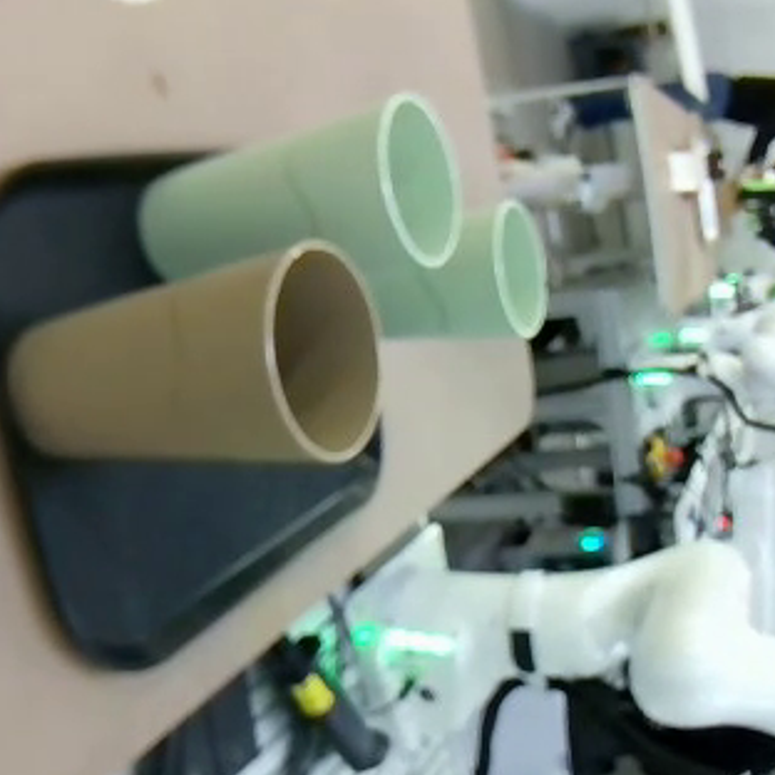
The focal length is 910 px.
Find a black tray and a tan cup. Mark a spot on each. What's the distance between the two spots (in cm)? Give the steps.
Black tray: at (147, 547), depth ≈ 47.5 cm
Tan cup: at (242, 361), depth ≈ 31.4 cm
Offset across the image ≈ 10.9 cm
Depth offset = 47.5 − 31.4 = 16.1 cm
Distance = √(offset across the image² + depth offset²) = √(10.9² + 16.1²) = 19.4 cm
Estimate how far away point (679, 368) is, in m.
2.314
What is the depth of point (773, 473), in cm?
236.1
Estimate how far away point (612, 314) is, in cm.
219.7
